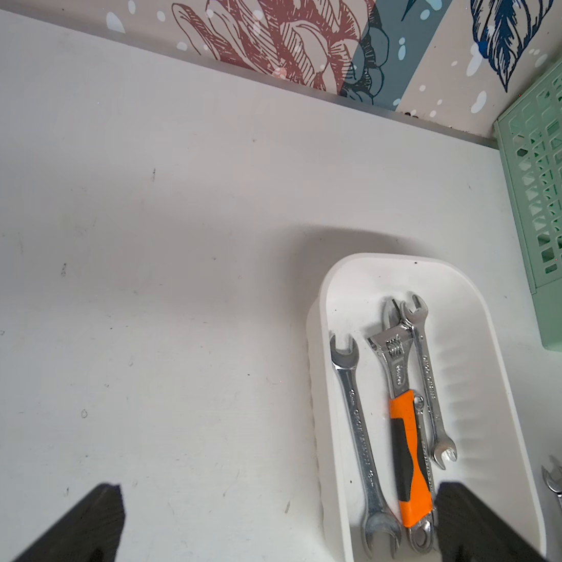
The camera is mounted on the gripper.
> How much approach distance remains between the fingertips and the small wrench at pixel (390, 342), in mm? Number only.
225
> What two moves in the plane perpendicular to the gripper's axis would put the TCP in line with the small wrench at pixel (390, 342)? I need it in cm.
right by 10.9, down by 10.1
